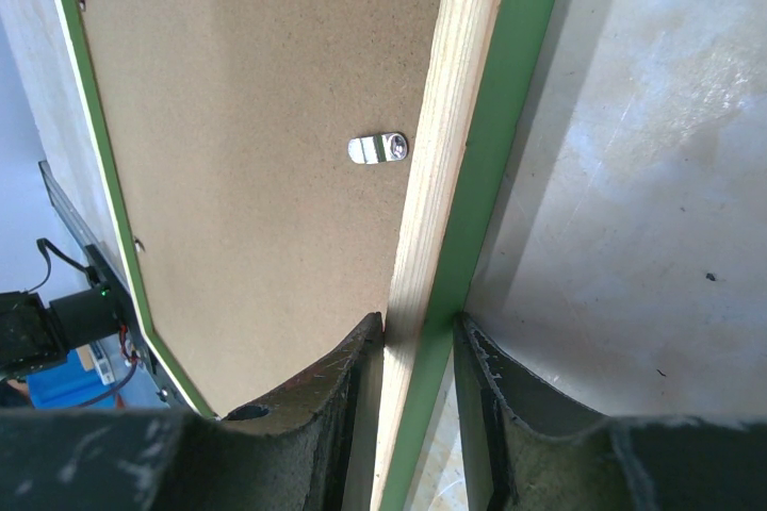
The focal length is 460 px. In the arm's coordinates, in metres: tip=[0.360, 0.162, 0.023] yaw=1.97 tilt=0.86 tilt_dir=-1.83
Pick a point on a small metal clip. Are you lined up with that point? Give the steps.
Small metal clip: pixel (380, 148)
Where the gripper would land if lowered vertically: (420, 322)
Gap right in the image ≈ -0.012 m
Gap up in the image ≈ 0.055 m
Image right, in the arm's axes = (cos(yaw), sin(yaw)) = (cos(1.97), sin(1.97)) = (-0.389, 0.921)
Image up, in the arm's axes = (-sin(yaw), cos(yaw)) = (-0.921, -0.389)
Move = gap right × image right + gap up × image up = -0.012 × (-0.389, 0.921) + 0.055 × (-0.921, -0.389) = (-0.046, -0.032) m
Target = tip + move = (0.360, 0.162) + (-0.046, -0.032) = (0.314, 0.130) m
Length of the move = √((-0.046)² + (-0.032)²) = 0.056 m
Lined up (within 0.02 m)? 0.056 ≥ 0.02, so no
